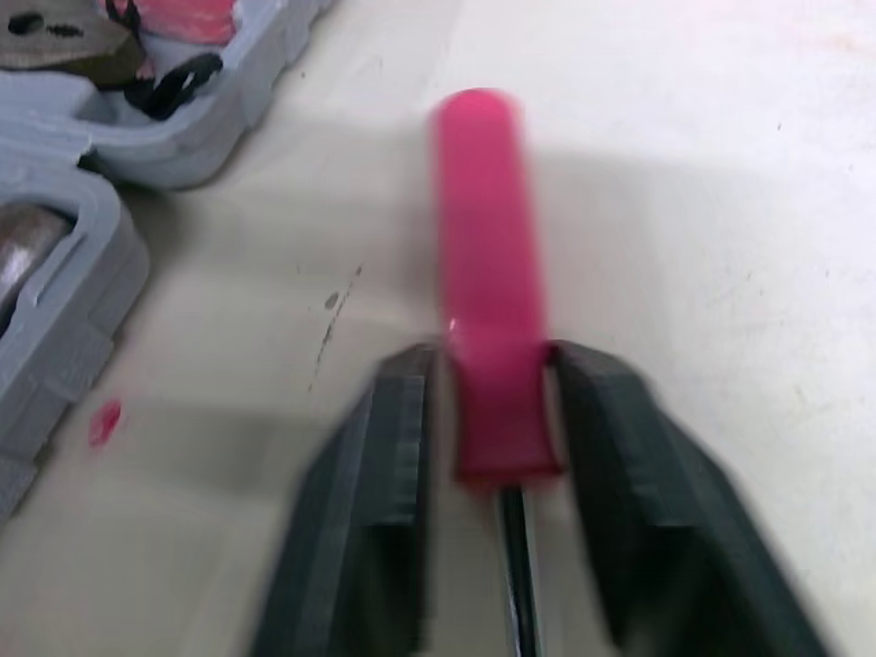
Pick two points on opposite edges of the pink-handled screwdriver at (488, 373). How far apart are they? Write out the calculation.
Physical size ≈ 1.6 cm
Opposite edges: (455, 377), (542, 369)
Size in the image = √((542 - 455)² + (377 - 369)²) = 87 px
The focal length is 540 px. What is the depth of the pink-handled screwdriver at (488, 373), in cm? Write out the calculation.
Distance from the camera = focal length · physical size / size in the image = 540 · 1.6 / 87 = 9.9 cm
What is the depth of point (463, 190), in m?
0.110
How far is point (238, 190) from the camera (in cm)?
12.9
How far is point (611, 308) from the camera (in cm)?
11.5
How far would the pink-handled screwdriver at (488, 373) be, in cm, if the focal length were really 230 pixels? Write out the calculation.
Distance from the camera = focal length · physical size / size in the image = 230 · 1.6 / 87 = 4.2 cm
